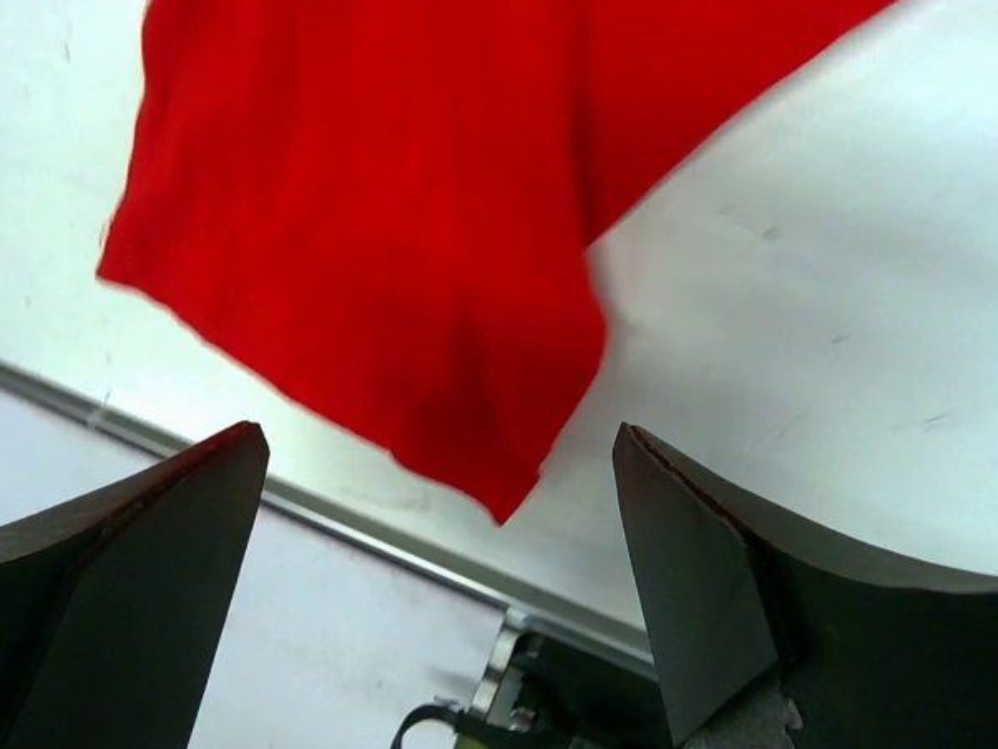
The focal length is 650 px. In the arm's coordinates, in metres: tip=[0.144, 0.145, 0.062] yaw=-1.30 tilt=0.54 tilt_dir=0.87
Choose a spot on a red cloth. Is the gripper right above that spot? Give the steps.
Red cloth: at (387, 146)
Where the gripper would land: (497, 356)
Offset right in the image ~ -0.033 m
Offset up in the image ~ 0.057 m
Image right, in the arm's axes = (cos(yaw), sin(yaw)) = (cos(-1.30), sin(-1.30)) = (0.267, -0.964)
Image up, in the arm's axes = (-sin(yaw), cos(yaw)) = (0.964, 0.267)
Move = offset right * image right + offset up * image up = -0.033 * (0.267, -0.964) + 0.057 * (0.964, 0.267) = (0.046, 0.047) m
Target = tip + move = (0.144, 0.145) + (0.046, 0.047) = (0.190, 0.192) m
Distance to move = sqrt(0.046**2 + 0.047**2) = 0.066 m
Lined up (within 0.02 m)? 0.066 >= 0.02, so no
